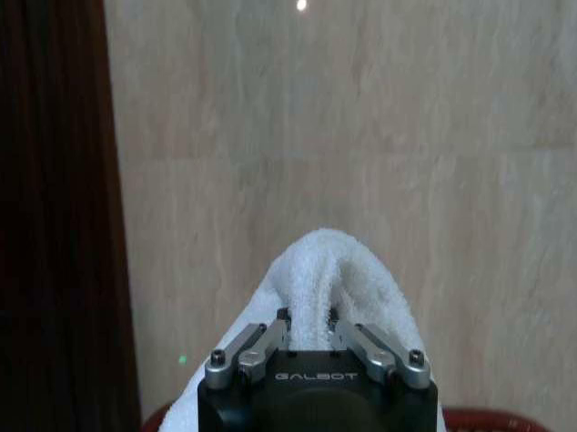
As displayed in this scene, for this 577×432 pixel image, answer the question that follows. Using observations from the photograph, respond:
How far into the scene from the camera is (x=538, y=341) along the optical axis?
0.343 meters

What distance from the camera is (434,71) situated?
1.055ft

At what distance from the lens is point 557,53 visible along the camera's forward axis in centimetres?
30.9

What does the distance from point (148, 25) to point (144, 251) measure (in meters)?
0.204

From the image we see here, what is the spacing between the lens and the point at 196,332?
37.8 centimetres

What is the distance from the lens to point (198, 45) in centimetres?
34.4

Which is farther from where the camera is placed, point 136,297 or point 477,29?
point 136,297

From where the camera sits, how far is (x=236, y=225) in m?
0.361

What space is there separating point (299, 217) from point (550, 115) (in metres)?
0.283

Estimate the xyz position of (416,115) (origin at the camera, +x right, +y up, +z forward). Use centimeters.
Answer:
(14.2, 8.5, 32.9)

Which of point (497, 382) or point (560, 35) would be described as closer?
point (560, 35)

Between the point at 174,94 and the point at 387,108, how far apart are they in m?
0.247

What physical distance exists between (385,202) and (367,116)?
7.6 cm

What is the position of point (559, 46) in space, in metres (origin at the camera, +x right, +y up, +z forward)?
(0.283, 0.132, 0.308)

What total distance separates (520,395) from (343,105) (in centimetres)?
33.8

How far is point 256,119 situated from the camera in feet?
1.136

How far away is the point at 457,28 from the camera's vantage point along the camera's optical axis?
315mm

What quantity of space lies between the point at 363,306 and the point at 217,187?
0.218 metres

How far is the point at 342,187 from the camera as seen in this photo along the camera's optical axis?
345mm

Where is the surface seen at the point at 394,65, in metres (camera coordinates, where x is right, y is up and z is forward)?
(0.116, 0.124, 0.325)
